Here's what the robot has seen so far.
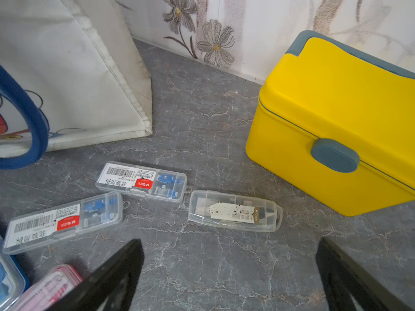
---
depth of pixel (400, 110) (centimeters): 17
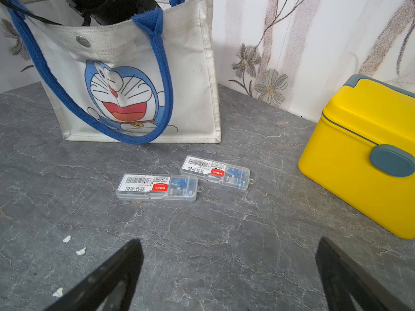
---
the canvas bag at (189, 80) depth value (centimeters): 29
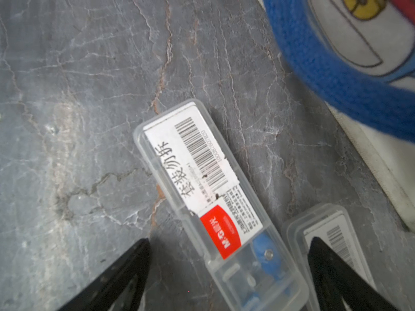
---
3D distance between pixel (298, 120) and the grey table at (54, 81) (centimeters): 15
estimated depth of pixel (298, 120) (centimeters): 12
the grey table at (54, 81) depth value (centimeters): 11
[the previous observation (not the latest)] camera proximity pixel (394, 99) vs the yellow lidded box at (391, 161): yellow lidded box at (391, 161)
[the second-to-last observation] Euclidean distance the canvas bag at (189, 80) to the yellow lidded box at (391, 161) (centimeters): 30
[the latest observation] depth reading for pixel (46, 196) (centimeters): 10
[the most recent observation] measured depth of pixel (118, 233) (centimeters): 10
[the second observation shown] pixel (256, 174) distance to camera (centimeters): 34
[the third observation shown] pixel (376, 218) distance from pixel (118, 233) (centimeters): 17
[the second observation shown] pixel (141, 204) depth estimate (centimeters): 30
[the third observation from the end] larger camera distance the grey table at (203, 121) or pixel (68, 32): grey table at (203, 121)
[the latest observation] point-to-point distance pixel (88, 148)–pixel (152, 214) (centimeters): 5
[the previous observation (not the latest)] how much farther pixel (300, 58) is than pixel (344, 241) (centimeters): 17
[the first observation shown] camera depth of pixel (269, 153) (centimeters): 25
